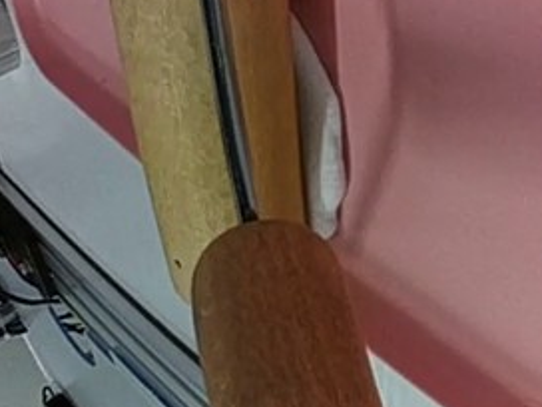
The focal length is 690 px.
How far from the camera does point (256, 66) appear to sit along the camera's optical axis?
141 millimetres

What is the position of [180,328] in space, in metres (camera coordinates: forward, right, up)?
(0.363, -0.049, -0.066)

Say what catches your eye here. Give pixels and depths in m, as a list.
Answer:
- dough (323, 150): 0.168 m

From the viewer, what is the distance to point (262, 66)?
0.142 metres

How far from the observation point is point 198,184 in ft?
0.491

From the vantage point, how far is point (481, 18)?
122 millimetres

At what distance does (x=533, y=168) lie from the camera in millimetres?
130

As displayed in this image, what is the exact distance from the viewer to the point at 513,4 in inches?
4.52

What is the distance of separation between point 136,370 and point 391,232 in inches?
13.27

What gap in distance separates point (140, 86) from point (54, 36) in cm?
18.1

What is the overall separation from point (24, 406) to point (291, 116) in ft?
5.129

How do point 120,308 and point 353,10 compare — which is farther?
point 120,308

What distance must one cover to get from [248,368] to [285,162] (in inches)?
2.44

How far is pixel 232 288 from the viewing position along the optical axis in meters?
0.119

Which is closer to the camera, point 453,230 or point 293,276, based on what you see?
point 293,276

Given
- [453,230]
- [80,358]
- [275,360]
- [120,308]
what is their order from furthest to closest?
[80,358] → [120,308] → [453,230] → [275,360]

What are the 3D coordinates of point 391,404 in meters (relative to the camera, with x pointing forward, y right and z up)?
(0.231, 0.041, -0.070)

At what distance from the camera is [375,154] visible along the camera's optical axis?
16.5 centimetres
